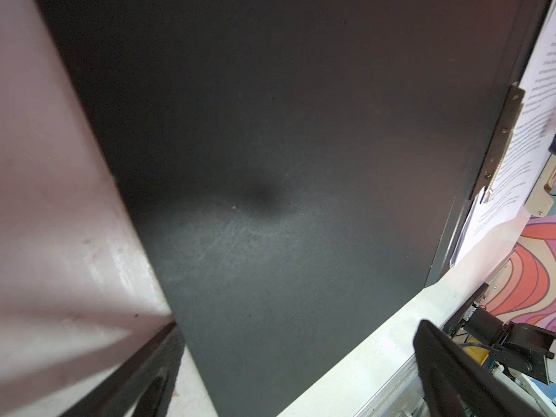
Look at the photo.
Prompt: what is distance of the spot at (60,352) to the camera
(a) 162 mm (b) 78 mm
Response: b

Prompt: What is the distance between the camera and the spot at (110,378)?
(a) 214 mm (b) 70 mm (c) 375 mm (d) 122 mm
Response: b

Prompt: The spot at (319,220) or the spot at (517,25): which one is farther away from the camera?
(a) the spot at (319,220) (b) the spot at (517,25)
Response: b

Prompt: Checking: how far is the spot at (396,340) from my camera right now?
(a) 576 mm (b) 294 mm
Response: b

